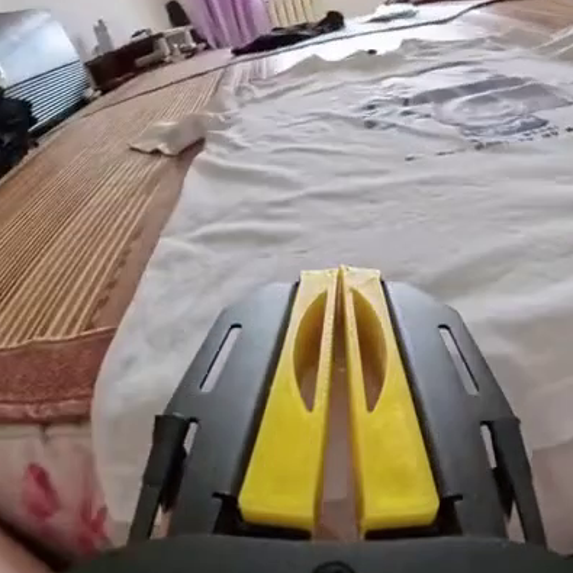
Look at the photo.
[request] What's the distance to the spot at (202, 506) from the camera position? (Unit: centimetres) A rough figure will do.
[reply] I'd say 6 centimetres.
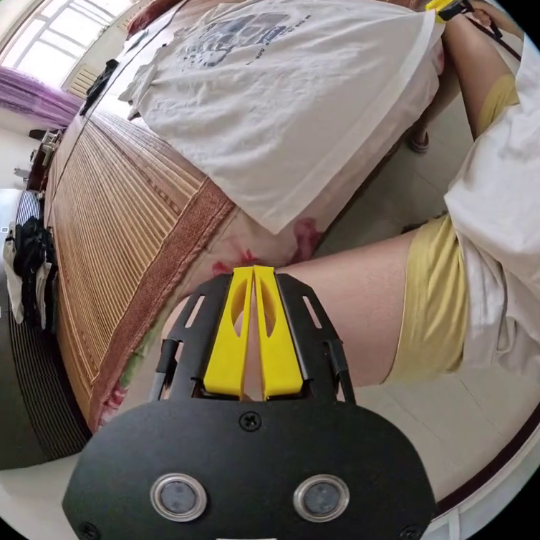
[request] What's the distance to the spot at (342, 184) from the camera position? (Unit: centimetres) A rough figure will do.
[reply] I'd say 26 centimetres.
